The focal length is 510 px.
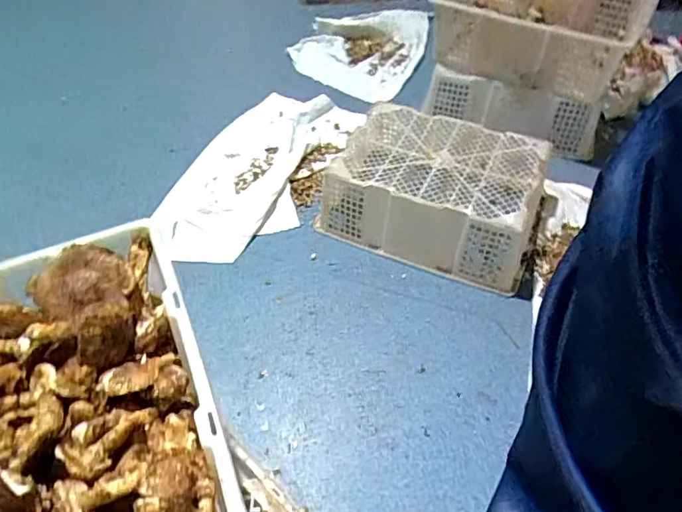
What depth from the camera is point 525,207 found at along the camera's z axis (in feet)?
3.299

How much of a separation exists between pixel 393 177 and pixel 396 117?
22.1cm

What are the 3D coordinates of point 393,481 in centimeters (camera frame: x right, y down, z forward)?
(8.4, 36.5, 82.2)

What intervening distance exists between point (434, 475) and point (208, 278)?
24.01 inches

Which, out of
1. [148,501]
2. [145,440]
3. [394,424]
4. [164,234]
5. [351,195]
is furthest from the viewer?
[164,234]

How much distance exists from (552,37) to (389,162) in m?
0.495

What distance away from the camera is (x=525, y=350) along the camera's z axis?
97.2 cm

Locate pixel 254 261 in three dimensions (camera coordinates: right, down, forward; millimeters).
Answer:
(-193, 13, 1135)

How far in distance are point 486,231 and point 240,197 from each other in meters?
0.624

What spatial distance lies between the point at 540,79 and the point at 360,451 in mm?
935

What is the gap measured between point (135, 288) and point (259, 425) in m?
0.389

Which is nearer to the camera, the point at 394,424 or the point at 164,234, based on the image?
the point at 394,424

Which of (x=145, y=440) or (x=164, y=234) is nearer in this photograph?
(x=145, y=440)

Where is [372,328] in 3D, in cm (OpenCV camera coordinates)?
(6.3, 14.5, 101.2)

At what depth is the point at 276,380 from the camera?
0.954 meters

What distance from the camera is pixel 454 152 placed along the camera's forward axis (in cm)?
111.4

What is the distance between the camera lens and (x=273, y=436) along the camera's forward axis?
2.896 feet

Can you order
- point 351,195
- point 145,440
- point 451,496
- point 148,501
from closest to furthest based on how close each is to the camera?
point 148,501 → point 145,440 → point 451,496 → point 351,195

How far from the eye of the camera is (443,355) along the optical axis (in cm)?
97.6

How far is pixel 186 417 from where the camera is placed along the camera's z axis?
57.6 cm

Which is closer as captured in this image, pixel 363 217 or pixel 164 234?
pixel 363 217

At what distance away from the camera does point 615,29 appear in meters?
1.300

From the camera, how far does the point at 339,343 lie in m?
0.999
